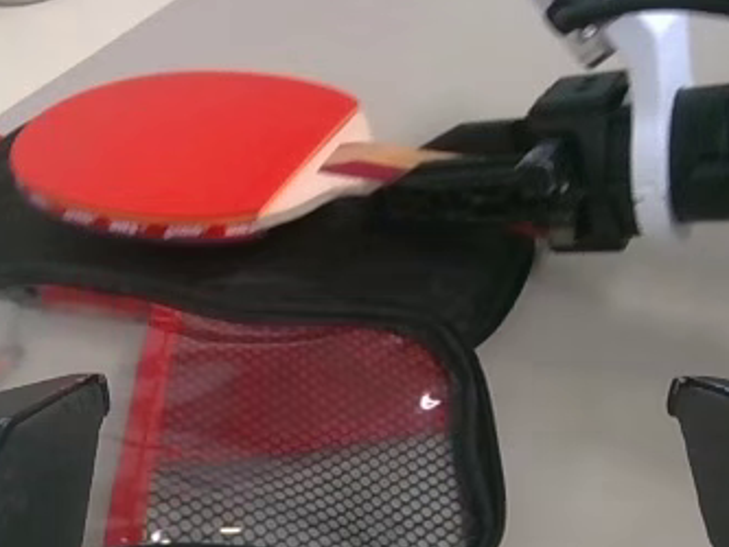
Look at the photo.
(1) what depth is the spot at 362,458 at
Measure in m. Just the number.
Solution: 0.285
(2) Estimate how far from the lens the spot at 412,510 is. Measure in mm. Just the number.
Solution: 268
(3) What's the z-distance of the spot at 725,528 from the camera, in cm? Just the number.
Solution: 9.2
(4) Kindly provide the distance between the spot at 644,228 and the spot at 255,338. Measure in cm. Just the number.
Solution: 14.7
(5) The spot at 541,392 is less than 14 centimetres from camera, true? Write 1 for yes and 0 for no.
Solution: 0
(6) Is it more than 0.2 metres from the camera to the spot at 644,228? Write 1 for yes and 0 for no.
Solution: 1
